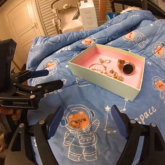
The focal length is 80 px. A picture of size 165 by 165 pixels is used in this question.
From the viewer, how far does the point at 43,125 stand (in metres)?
0.066

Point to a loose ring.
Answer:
(74,123)

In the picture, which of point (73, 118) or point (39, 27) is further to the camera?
point (39, 27)

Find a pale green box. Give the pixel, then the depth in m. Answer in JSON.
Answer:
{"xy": [100, 81], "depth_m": 0.184}

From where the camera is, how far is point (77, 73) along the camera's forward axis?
0.231m

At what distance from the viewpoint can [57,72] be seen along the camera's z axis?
260 millimetres

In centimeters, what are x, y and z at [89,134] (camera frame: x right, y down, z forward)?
(1.2, 10.2, 12.8)

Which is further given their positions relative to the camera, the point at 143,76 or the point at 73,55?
the point at 73,55

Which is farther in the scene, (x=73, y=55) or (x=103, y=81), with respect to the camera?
(x=73, y=55)

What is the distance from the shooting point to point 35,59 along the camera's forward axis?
320 mm

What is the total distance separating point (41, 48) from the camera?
0.301 metres

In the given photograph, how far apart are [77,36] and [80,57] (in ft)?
0.505

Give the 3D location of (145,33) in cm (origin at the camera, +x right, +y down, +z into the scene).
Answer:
(24.4, -20.4, 18.6)

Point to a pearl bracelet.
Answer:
[99, 68]

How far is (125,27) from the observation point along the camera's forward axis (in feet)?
0.819

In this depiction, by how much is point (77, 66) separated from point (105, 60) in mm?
128

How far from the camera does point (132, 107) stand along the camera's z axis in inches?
5.71

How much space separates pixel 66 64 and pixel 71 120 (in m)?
0.201

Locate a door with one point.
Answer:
[24, 25]

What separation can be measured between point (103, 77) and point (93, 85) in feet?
0.156

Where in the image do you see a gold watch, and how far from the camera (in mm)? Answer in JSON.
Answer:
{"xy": [126, 68], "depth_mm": 197}

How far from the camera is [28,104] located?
8.2 cm
